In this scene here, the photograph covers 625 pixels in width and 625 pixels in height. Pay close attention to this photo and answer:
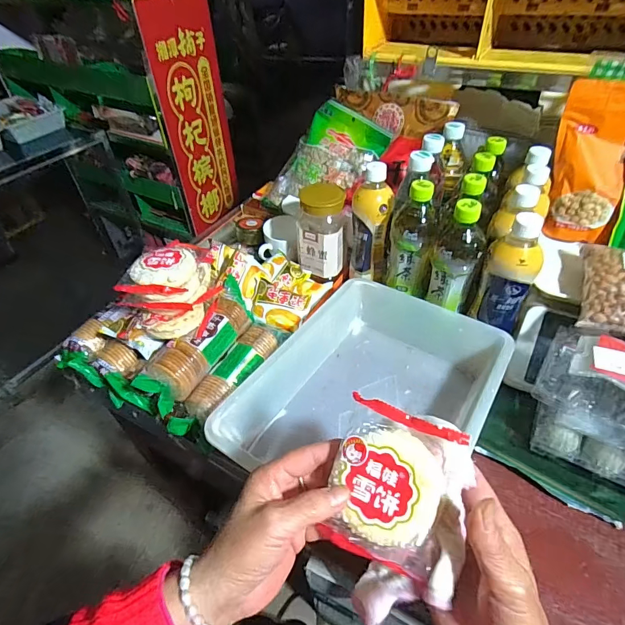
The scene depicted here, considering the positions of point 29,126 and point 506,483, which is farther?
point 29,126

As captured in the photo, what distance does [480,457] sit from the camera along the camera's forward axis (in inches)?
18.34

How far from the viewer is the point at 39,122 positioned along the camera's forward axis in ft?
5.37

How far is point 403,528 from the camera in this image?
10.18 inches

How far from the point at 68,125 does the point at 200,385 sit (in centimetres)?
174.9

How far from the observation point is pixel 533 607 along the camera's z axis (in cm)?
22.6

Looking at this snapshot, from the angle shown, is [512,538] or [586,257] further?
[586,257]

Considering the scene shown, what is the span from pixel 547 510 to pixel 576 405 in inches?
4.66

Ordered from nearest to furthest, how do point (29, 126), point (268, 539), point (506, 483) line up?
point (268, 539), point (506, 483), point (29, 126)

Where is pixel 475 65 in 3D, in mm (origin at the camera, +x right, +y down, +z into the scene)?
(270, -411, 654)

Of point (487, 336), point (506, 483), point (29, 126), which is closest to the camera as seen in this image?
point (506, 483)

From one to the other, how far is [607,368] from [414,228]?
28.4 centimetres

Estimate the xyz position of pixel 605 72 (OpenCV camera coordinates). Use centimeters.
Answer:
(41.9, -34.4, 56.1)

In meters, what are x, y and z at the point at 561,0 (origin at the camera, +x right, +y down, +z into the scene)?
(0.415, -0.519, 0.654)

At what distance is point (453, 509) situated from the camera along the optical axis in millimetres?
264

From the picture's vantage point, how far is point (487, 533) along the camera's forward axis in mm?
227

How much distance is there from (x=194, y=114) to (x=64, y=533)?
4.966ft

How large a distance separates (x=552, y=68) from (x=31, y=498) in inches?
70.73

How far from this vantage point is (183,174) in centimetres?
153.5

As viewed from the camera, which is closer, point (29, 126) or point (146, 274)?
point (146, 274)

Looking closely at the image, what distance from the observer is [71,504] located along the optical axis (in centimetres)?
130.1

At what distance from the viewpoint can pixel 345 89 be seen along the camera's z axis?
2.491 ft

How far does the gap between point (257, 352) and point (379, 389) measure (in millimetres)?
174
